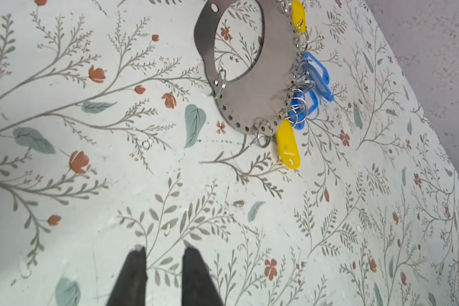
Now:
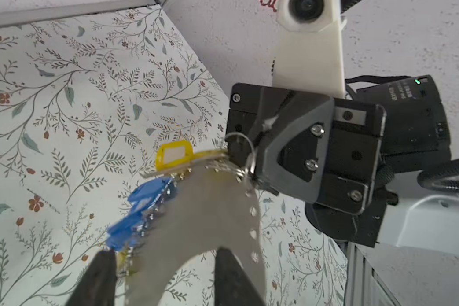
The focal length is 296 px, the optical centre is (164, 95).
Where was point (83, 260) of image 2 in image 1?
[137, 93]
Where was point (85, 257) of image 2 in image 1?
[140, 89]
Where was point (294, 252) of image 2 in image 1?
[420, 186]
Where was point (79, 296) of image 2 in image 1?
on the gripper
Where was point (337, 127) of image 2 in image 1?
moved
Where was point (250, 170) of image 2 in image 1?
moved
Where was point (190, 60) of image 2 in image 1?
out of view
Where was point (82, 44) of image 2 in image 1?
out of view
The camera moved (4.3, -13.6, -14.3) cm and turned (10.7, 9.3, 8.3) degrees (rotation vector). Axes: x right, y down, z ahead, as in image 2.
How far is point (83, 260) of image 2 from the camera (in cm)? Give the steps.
In image 1: (137, 93)
Lens distortion: small, but non-square pixels can throw off triangulation
Depth ≈ 33.7 cm
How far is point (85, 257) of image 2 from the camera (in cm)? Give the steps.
In image 1: (140, 89)
Lens distortion: small, but non-square pixels can throw off triangulation
Depth ≈ 34.0 cm
